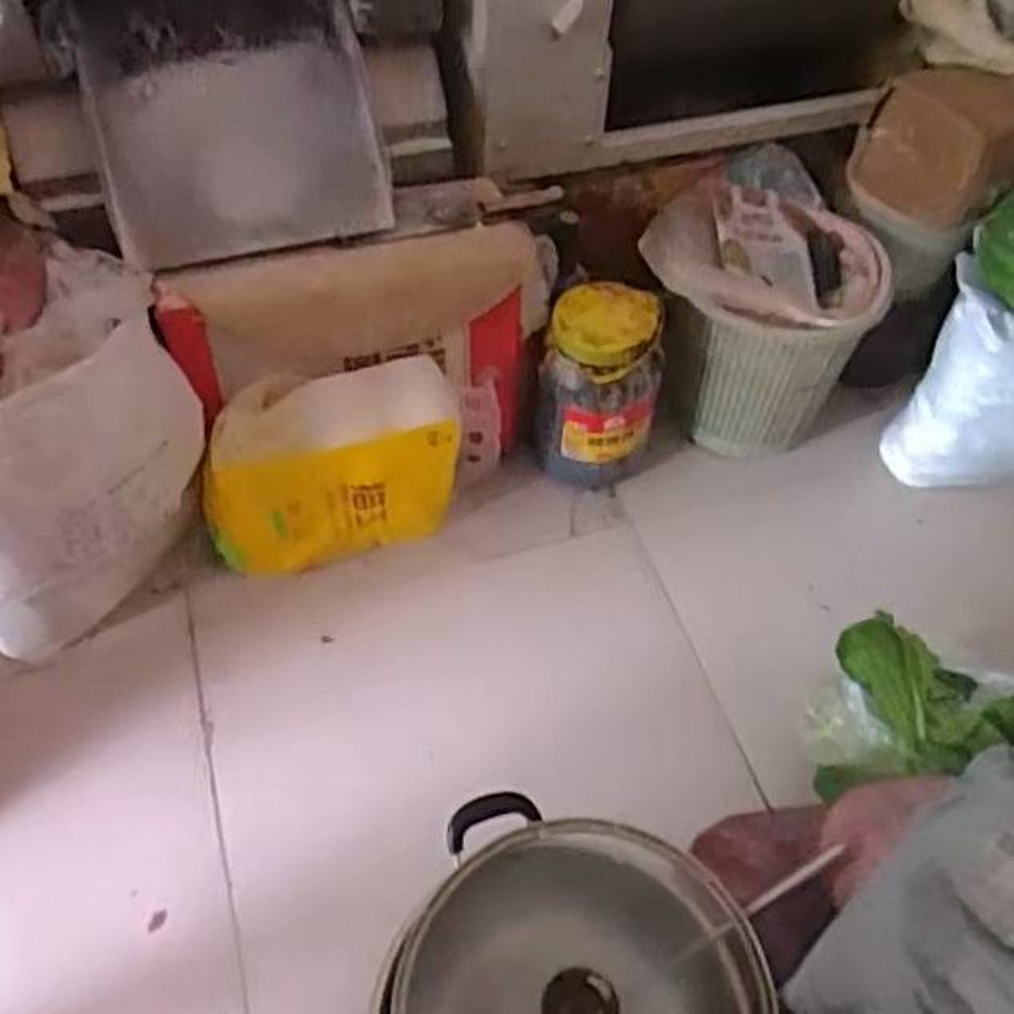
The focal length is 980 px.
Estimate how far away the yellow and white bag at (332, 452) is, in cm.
127.2
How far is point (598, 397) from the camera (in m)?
1.287
